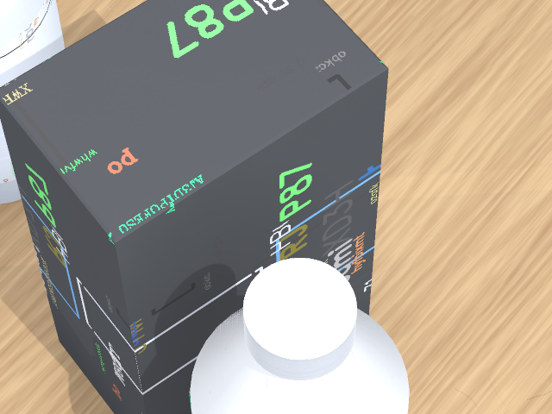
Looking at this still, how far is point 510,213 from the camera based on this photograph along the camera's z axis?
26.74 inches

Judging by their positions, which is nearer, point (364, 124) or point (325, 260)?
point (364, 124)

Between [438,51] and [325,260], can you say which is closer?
[325,260]

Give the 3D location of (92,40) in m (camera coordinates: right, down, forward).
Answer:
(-0.053, -0.048, 0.517)

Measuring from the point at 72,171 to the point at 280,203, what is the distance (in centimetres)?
7.0

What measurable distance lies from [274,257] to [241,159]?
69 mm

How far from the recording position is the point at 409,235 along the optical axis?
2.214 ft

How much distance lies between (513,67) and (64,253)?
23.8 cm

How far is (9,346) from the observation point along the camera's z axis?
2.142 feet

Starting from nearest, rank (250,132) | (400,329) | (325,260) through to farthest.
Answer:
1. (250,132)
2. (325,260)
3. (400,329)

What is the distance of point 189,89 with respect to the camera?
0.509 m

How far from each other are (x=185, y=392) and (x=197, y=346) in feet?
0.092

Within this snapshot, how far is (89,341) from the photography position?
0.601 metres

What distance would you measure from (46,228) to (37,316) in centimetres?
11.0

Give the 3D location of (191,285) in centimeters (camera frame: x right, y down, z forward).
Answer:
(-2.5, 2.4, 53.5)

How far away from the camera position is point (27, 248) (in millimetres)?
673

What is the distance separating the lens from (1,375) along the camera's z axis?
64.7cm

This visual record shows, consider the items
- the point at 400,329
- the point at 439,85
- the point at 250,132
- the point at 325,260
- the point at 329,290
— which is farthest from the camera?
the point at 439,85

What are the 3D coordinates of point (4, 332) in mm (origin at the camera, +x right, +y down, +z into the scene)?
(-100, 46, 656)

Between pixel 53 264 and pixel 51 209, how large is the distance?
0.162ft

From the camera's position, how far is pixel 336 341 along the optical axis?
18.14 inches

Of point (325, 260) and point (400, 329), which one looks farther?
point (400, 329)

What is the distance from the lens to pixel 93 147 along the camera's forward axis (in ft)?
1.637
